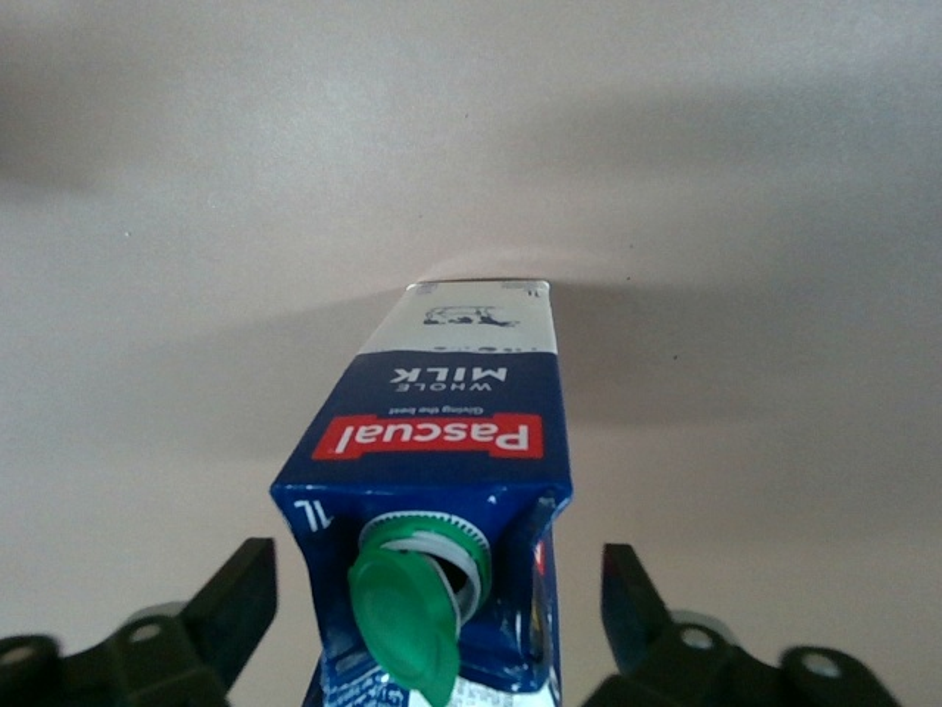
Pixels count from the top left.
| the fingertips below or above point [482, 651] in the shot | above |
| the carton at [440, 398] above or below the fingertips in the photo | above |
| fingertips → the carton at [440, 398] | 2.0 inches |
